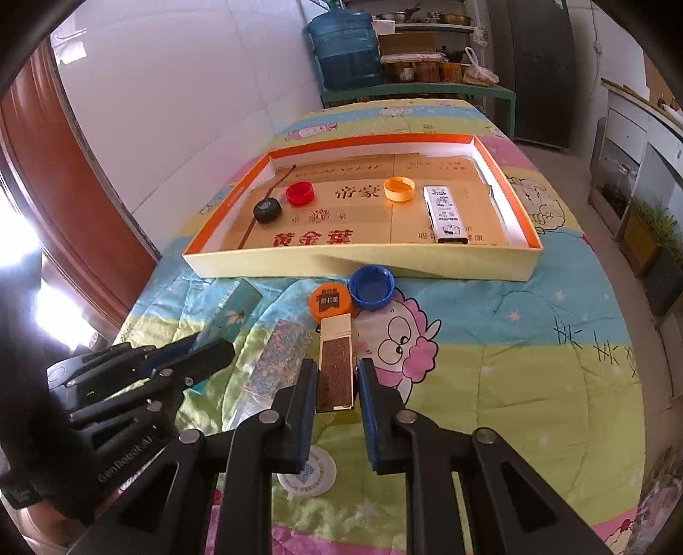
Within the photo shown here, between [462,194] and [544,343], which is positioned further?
[462,194]

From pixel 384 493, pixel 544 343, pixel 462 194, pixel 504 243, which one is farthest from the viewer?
pixel 462 194

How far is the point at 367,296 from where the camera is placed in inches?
6.97

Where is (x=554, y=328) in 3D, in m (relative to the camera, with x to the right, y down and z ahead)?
(0.148, 0.021, 0.134)

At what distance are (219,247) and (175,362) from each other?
17.2 centimetres

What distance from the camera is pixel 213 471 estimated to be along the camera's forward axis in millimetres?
63

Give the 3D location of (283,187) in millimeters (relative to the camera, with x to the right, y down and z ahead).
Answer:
(-68, -136, 297)

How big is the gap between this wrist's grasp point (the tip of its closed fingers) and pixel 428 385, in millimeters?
52

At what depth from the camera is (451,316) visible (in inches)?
6.26

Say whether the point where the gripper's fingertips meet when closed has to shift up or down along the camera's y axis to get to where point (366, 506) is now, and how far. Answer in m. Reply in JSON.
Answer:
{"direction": "down", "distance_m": 0.071}

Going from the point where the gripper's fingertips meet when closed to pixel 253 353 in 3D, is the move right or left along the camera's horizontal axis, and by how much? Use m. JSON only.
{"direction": "left", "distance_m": 0.061}

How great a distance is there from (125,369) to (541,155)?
2240 mm

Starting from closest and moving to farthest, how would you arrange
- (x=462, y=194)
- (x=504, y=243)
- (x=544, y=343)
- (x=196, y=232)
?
1. (x=544, y=343)
2. (x=504, y=243)
3. (x=462, y=194)
4. (x=196, y=232)

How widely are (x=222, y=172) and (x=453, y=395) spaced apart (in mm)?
473

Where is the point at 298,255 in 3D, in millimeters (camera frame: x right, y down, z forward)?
(-29, -31, 188)

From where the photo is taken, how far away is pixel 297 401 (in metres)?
0.088

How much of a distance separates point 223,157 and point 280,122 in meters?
0.283

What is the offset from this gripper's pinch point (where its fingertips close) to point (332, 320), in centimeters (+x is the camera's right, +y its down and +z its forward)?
(-0.5, -2.4, 2.0)

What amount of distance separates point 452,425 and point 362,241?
15.8 centimetres

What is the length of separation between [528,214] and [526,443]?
0.213 metres

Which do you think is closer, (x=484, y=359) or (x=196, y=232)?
(x=484, y=359)

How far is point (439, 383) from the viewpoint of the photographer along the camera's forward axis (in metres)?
0.136

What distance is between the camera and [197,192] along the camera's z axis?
349 mm

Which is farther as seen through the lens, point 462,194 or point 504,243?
point 462,194

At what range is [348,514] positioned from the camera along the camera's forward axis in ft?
0.333

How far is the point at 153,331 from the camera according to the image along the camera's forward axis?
21.2 centimetres

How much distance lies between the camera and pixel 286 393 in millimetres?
93
